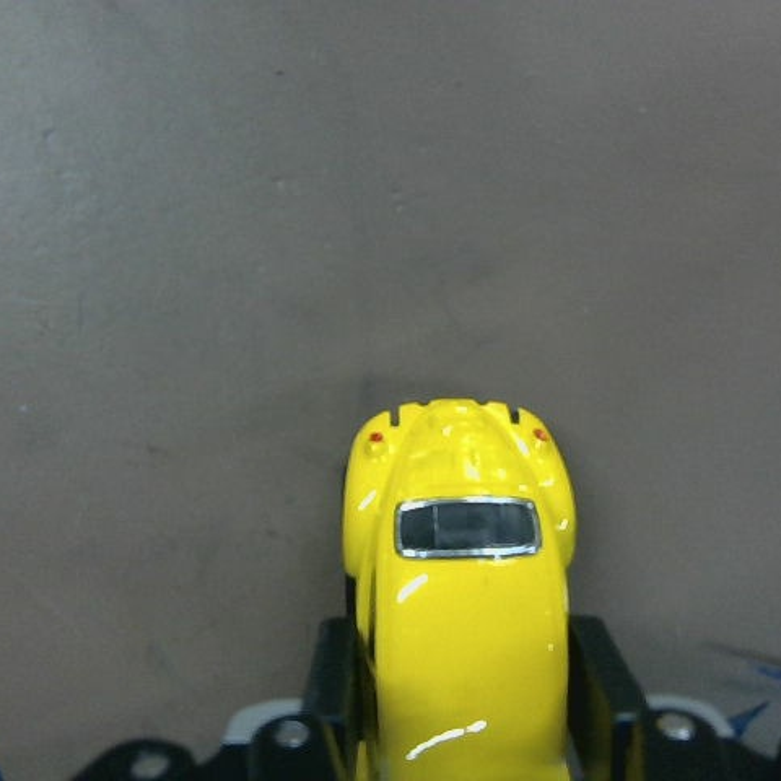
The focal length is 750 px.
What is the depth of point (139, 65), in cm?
16.0
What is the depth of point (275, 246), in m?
0.164
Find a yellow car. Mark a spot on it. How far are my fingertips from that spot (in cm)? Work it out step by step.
Where the fingertips would meet: pixel (462, 668), depth ≈ 16.0 cm
Yellow car: pixel (458, 488), depth ≈ 14.2 cm
Forward = object depth - fingertip depth = 14.2 - 16.0 = -1.8 cm
Right of the fingertips ≈ -0.2 cm
Down from the fingertips ≈ -4.1 cm
Straight-line distance = √(forward² + right² + down²) = √((-1.8)² + (-0.2)² + (-4.1)²) = 4.5 cm
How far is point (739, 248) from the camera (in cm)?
16.8
